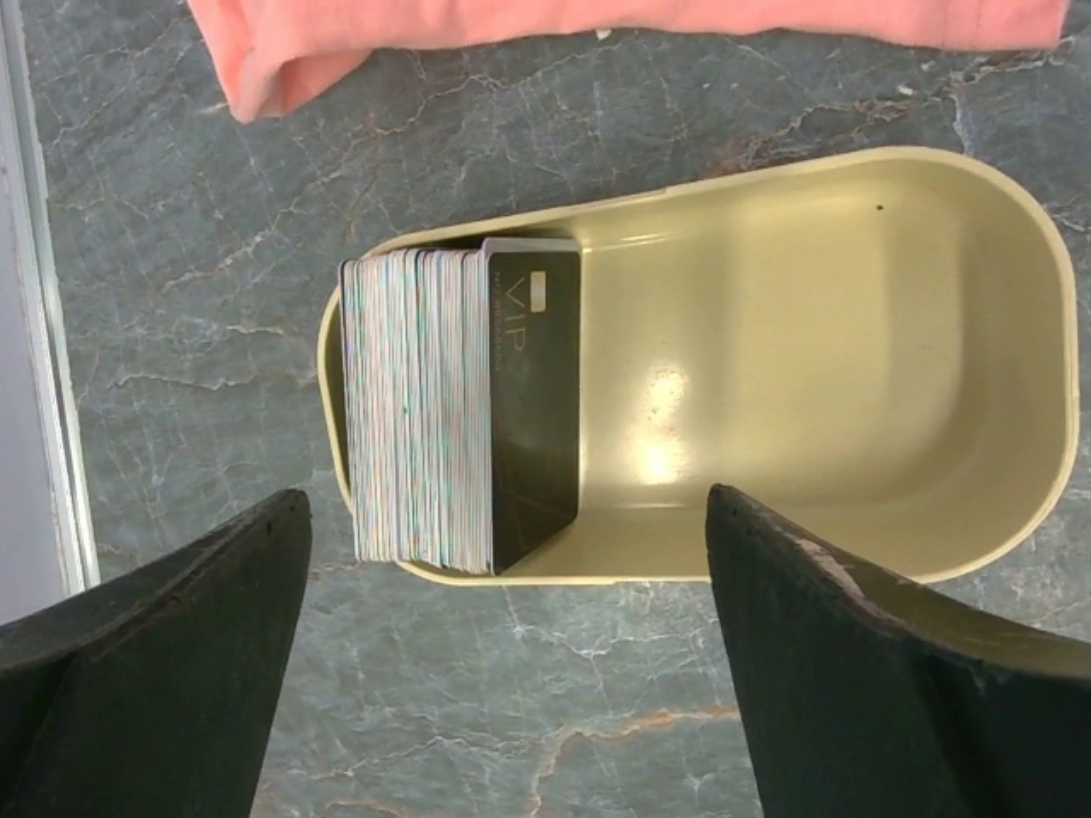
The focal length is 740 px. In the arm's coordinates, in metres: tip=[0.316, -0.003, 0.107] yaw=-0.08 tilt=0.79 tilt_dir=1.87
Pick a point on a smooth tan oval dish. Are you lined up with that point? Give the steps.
Smooth tan oval dish: pixel (831, 367)
Where the gripper would land if lowered straight down: (608, 426)
Offset right in the image ≈ 0.065 m
Offset up in the image ≈ 0.021 m
Image right, in the arm's axes = (cos(yaw), sin(yaw)) = (cos(-0.08), sin(-0.08)) = (0.997, -0.080)
Image up, in the arm's axes = (-sin(yaw), cos(yaw)) = (0.080, 0.997)
Move = offset right × image right + offset up × image up = 0.065 × (0.997, -0.080) + 0.021 × (0.080, 0.997) = (0.066, 0.016) m
Target = tip + move = (0.316, -0.003) + (0.066, 0.016) = (0.382, 0.013) m
Length of the move = √(0.066² + 0.016²) = 0.068 m
Lined up (within 0.02 m)? 0.068 ≥ 0.02, so no
